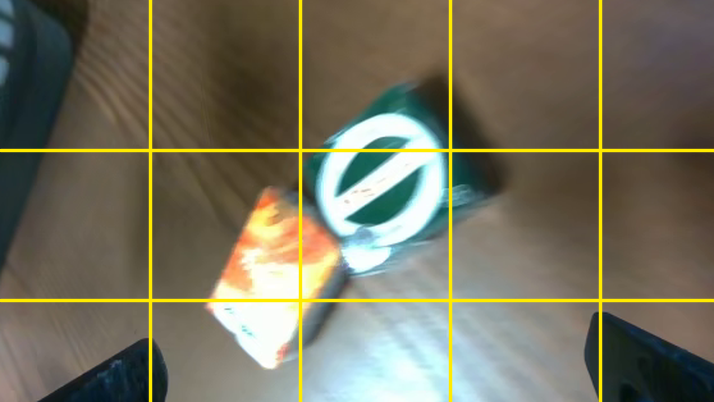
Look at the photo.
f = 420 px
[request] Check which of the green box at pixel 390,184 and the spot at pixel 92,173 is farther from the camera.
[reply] the spot at pixel 92,173
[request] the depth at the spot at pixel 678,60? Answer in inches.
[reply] around 5.8 inches
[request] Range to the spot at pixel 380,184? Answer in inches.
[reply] around 6.9 inches
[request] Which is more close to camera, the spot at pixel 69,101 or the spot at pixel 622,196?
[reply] the spot at pixel 622,196
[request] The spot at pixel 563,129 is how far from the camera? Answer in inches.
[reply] around 6.5 inches
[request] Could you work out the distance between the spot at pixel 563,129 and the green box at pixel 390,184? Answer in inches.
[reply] around 2.8 inches
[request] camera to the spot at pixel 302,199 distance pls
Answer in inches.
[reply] around 8.7 inches
